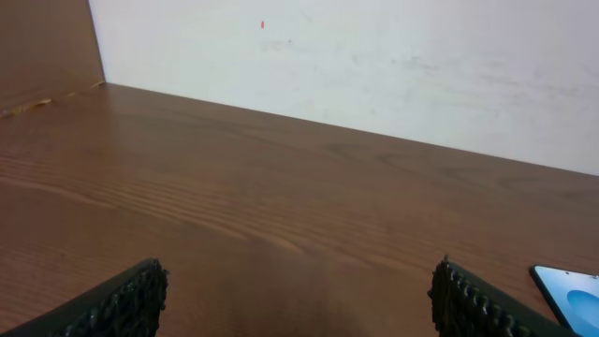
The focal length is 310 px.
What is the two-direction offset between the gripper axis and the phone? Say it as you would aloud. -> two hundred seventy-nine millimetres to the right / one hundred seventy-seven millimetres down
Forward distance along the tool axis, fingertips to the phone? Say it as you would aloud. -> one hundred fifty-eight millimetres
